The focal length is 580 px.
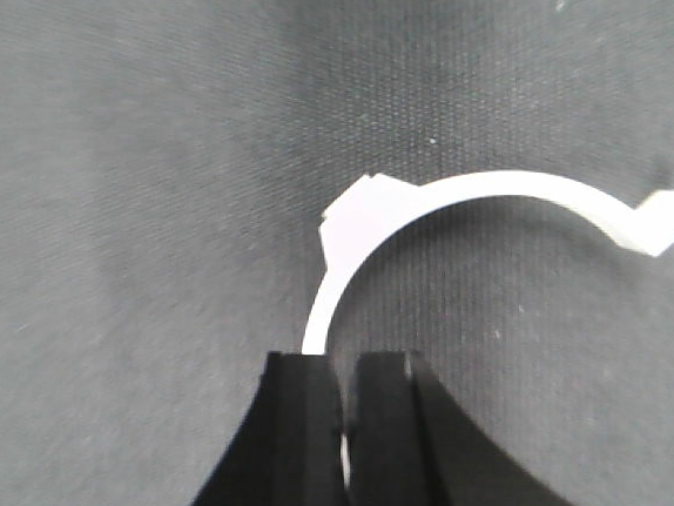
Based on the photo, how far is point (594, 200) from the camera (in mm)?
160

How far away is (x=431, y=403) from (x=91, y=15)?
0.170 meters

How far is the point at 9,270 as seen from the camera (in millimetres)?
202

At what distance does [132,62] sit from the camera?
190mm

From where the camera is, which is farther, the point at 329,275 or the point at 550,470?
the point at 550,470

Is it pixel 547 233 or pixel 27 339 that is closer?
pixel 547 233

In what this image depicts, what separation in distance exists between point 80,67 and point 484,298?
152mm

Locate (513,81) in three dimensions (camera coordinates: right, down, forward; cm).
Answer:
(5.5, -5.4, 18.1)

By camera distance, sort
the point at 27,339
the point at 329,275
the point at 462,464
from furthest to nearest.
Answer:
the point at 27,339 > the point at 329,275 > the point at 462,464

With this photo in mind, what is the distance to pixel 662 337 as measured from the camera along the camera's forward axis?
0.185m

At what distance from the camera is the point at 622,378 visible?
0.614ft

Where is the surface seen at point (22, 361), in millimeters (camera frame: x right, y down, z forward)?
(-109, 37, 205)

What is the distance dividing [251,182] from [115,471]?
0.369 ft

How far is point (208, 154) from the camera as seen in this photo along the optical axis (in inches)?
7.52

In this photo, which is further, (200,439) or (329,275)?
(200,439)

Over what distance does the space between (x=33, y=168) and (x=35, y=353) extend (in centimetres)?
6.4

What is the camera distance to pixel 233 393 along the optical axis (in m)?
0.200

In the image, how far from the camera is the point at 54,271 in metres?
0.200

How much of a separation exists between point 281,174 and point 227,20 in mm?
52

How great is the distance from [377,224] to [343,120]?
4.8cm

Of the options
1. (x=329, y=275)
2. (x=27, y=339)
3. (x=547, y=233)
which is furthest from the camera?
(x=27, y=339)

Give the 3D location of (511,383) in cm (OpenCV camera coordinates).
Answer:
(5.7, 4.3, 19.1)

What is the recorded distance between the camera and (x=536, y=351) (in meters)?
0.189
